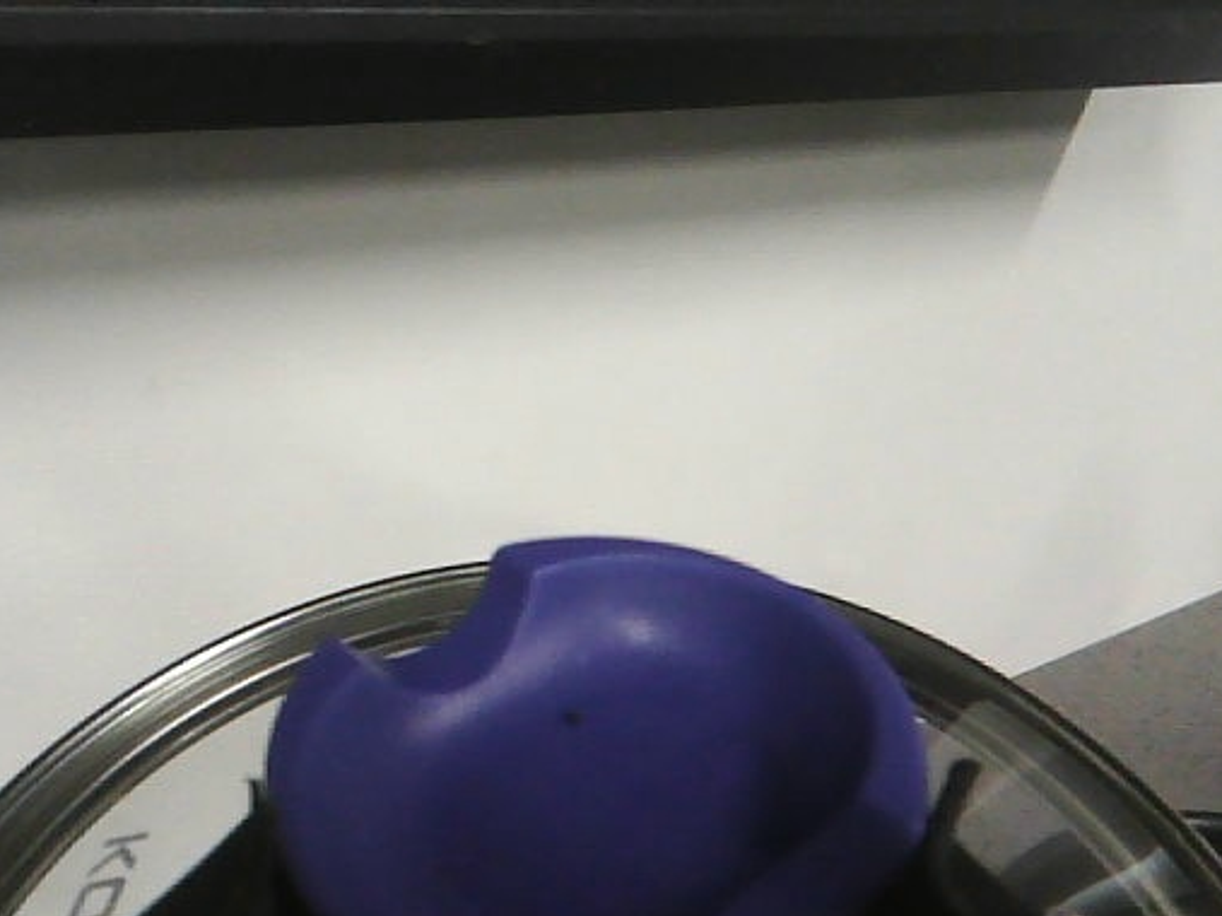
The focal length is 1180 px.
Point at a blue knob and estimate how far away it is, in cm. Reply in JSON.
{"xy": [603, 813], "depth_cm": 11.2}
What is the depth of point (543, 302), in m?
0.366
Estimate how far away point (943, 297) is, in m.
0.467
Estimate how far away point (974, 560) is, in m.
0.553
